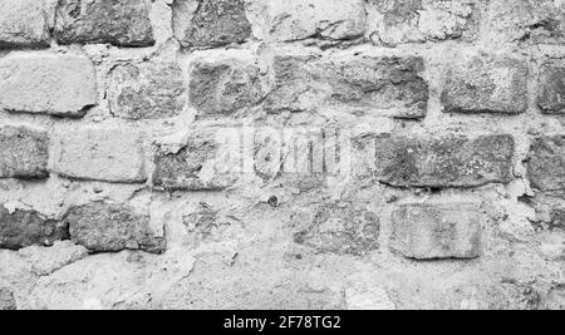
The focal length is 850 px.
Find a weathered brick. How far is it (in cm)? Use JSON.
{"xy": [349, 85], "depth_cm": 134.1}
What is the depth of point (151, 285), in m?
1.37
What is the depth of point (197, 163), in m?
1.35
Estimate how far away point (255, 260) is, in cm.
137.1
